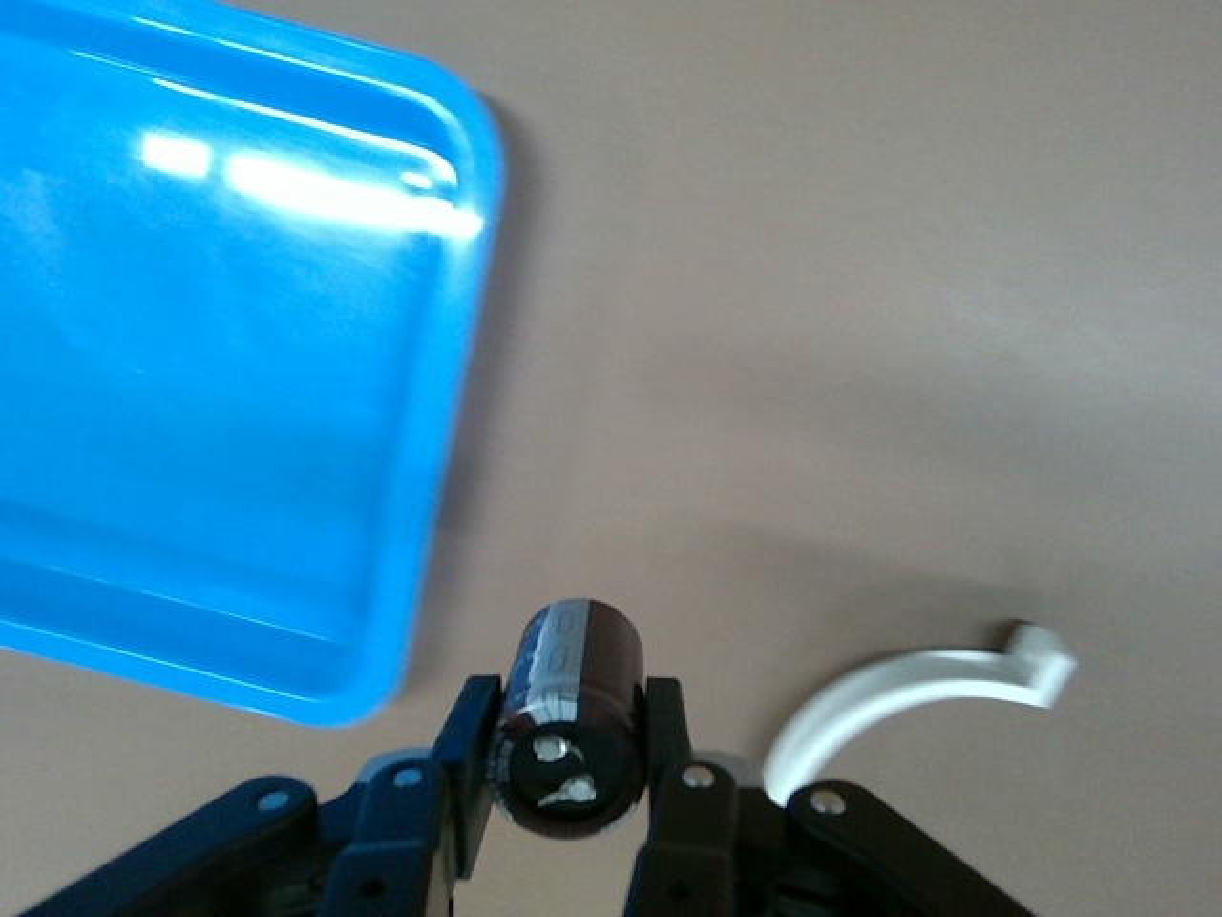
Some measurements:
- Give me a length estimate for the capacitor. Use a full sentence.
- The object referred to as the capacitor is roughly 49 mm long.
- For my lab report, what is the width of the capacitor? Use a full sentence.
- The capacitor measures 26 mm across.
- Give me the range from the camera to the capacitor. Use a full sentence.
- Along the camera's viewing axis, the capacitor is 129 mm out.
